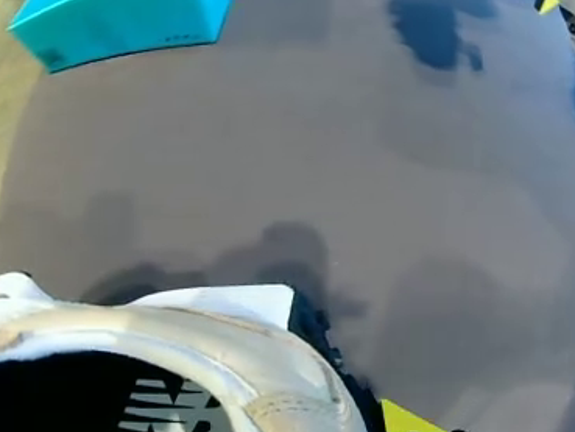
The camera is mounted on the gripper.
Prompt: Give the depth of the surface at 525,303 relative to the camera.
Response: Roughly 31.7 cm

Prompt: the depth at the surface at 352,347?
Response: Roughly 31.3 cm

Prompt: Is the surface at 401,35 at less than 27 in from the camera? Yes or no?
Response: Yes

